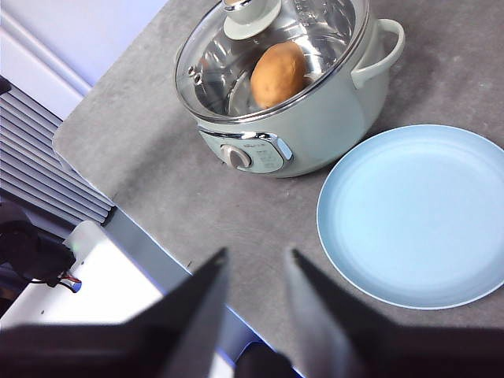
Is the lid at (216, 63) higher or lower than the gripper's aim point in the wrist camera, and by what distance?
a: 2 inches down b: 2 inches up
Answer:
b: 2 inches up
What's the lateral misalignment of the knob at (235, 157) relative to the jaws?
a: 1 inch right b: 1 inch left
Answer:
b: 1 inch left
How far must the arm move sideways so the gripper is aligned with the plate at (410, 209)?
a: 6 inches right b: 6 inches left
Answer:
a: 6 inches right
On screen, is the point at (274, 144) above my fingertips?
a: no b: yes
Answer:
b: yes
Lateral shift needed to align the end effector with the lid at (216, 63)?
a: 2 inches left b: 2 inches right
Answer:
a: 2 inches left
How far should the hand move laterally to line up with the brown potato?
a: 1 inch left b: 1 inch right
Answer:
b: 1 inch right
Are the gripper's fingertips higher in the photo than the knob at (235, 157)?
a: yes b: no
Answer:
b: no
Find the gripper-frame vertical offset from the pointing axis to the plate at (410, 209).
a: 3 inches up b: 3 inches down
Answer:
b: 3 inches down
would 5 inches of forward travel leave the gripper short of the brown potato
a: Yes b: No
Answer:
a: Yes
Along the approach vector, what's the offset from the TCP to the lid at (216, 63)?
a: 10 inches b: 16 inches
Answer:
b: 16 inches
